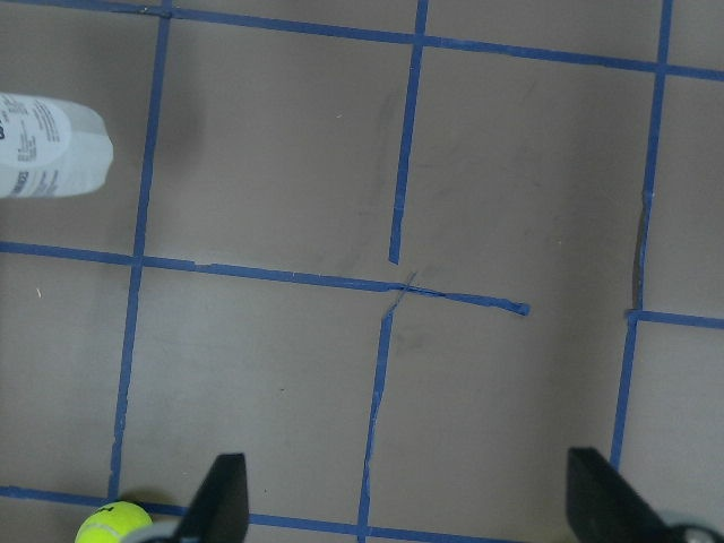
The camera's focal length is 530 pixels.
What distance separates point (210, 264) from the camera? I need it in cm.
About 50.0 centimetres from the camera.
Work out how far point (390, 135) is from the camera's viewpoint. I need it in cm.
It's roughly 50.2 centimetres from the lens.
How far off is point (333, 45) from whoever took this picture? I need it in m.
0.500 metres or so.
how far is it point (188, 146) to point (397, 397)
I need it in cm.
Just about 31.2 centimetres.
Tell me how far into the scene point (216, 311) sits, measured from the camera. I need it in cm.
It's 50.0 centimetres away.
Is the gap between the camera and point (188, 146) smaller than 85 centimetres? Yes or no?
yes
